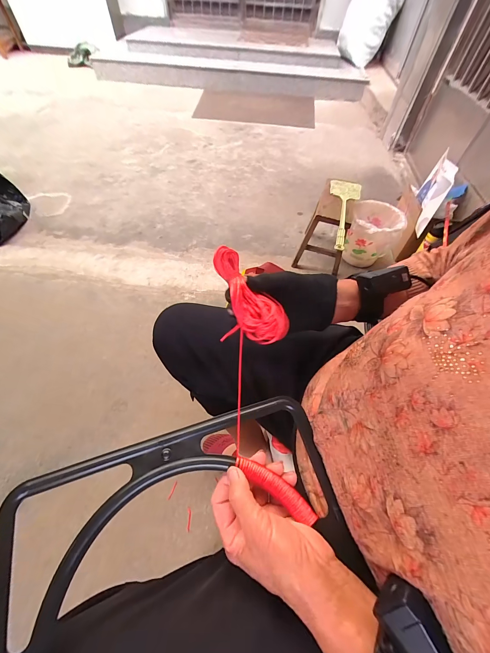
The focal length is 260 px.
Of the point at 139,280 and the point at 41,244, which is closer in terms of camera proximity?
the point at 139,280

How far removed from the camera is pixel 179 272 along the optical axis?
1.201 m

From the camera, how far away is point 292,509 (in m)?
0.265

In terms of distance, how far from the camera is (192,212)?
1.453m

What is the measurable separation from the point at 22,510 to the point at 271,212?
5.120ft

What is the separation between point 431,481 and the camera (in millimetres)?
176

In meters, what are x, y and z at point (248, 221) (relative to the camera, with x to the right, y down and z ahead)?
(0.020, -0.592, 1.474)

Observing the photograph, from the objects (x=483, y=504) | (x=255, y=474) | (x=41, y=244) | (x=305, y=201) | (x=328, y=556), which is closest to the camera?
(x=483, y=504)

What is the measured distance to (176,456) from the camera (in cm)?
28.1

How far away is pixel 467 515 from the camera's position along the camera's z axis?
15.5 cm

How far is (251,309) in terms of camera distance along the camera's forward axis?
1.089 feet

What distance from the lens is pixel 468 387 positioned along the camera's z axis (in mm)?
170

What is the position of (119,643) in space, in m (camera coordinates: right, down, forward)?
(-0.110, 0.277, 0.227)

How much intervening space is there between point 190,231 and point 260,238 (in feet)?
1.216

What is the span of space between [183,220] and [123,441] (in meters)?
1.103

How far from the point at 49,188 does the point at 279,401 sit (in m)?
1.897

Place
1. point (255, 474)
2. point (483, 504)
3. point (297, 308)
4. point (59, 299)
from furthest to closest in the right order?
point (59, 299), point (297, 308), point (255, 474), point (483, 504)

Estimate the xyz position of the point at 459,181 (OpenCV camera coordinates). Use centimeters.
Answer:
(91.6, -61.8, 111.3)

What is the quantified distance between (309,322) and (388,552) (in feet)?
0.812

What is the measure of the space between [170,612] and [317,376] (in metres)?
0.280

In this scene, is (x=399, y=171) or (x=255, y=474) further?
(x=399, y=171)

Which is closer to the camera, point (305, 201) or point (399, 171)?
point (305, 201)

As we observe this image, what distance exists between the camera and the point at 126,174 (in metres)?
1.727
